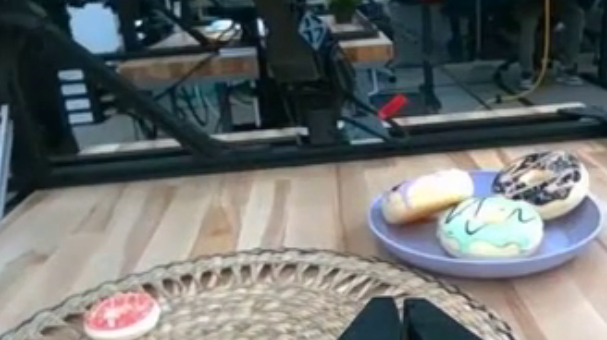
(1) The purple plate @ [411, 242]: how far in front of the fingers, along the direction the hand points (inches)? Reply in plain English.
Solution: The axial distance from the jaws to the purple plate @ [411, 242] is 14.8 in.
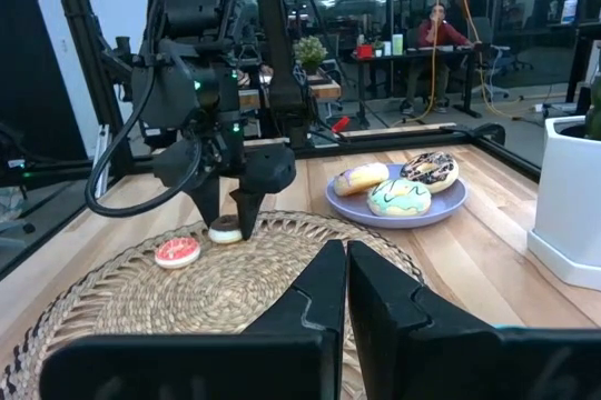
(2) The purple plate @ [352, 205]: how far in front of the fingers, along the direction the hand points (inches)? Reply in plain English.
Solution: The axial distance from the jaws to the purple plate @ [352, 205] is 15.2 in.
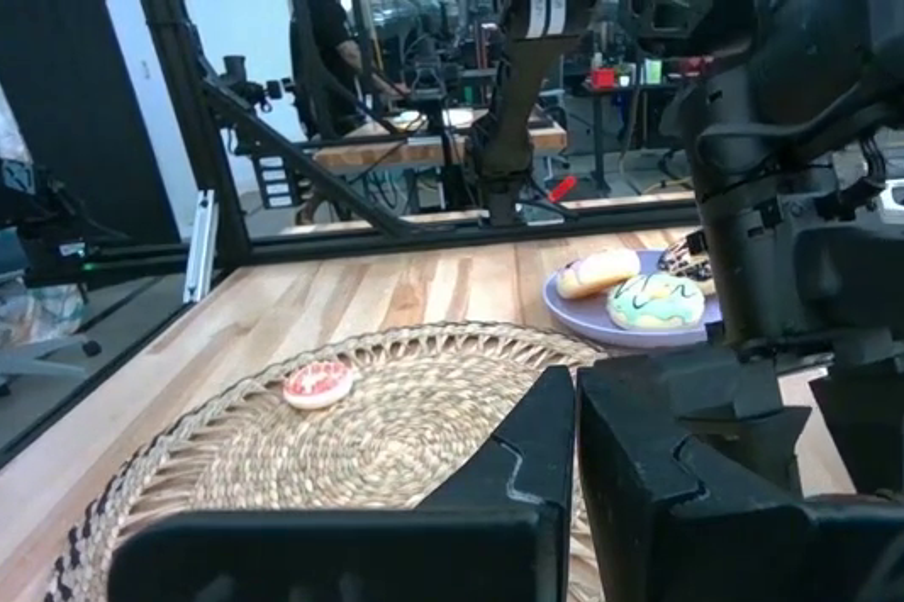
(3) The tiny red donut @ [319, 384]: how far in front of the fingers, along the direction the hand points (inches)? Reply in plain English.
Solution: The axial distance from the jaws to the tiny red donut @ [319, 384] is 10.4 in.
